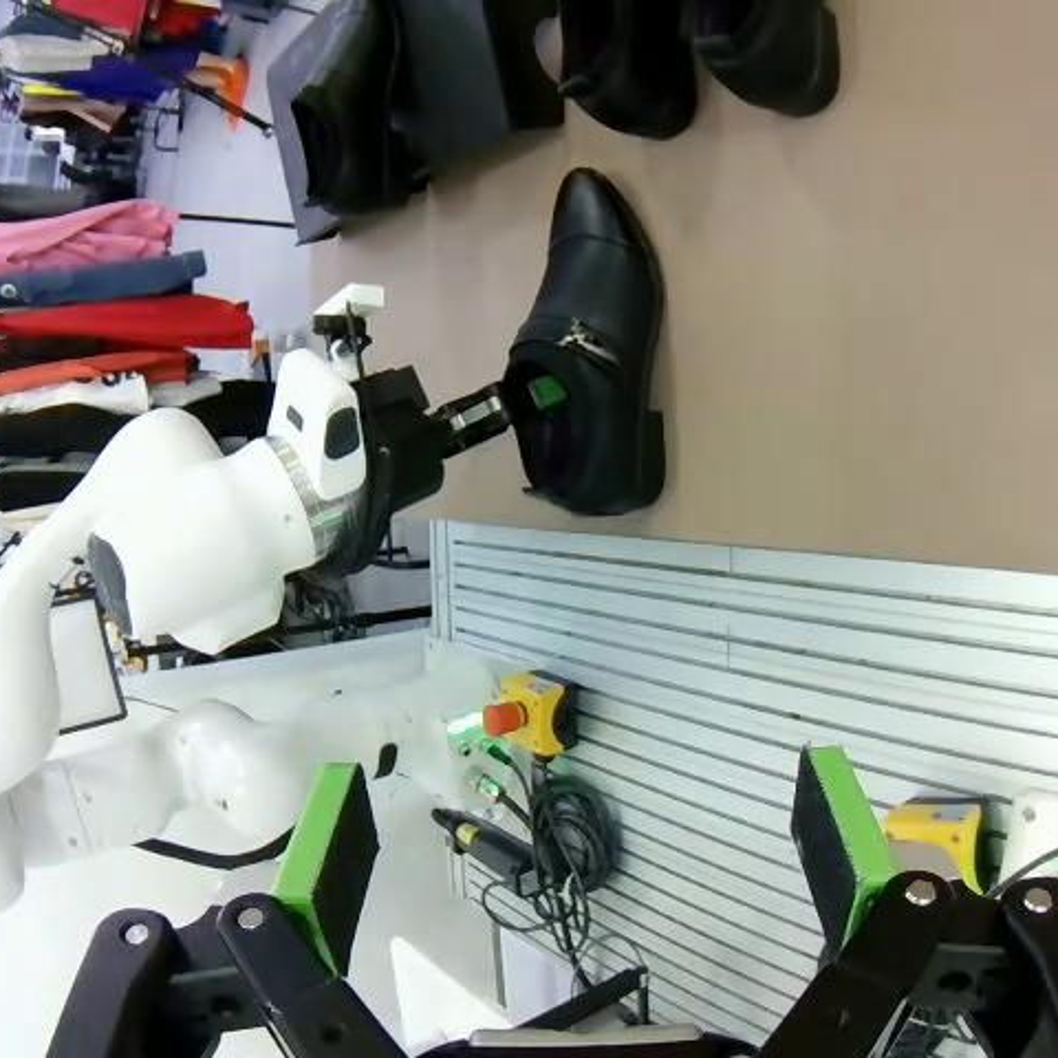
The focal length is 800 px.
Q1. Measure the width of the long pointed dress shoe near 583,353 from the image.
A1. 99 millimetres

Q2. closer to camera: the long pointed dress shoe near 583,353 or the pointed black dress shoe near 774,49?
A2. the pointed black dress shoe

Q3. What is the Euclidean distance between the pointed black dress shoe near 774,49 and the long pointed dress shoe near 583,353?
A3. 241 millimetres

